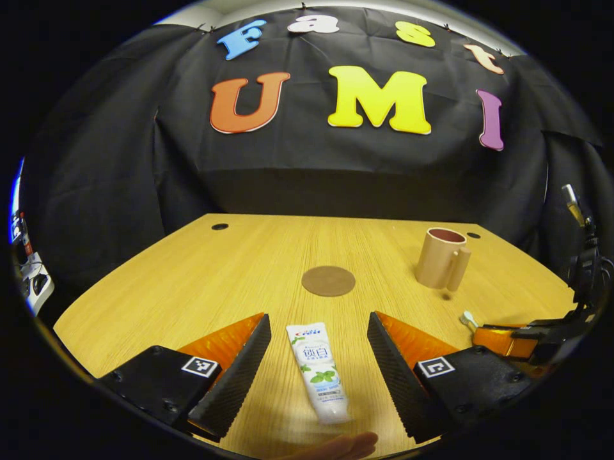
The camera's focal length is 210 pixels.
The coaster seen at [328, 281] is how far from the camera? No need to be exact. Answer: 33 cm.
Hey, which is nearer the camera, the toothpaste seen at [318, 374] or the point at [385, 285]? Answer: The toothpaste seen at [318, 374].
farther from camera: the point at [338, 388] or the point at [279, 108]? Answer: The point at [279, 108].
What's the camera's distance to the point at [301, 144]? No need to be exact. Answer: 63 cm.
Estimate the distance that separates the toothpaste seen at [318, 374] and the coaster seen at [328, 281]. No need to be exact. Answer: 19 cm.
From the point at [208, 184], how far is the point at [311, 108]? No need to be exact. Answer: 48 cm.
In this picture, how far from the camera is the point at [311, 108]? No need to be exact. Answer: 58 cm.
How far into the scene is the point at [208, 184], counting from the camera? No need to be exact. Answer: 69 cm.
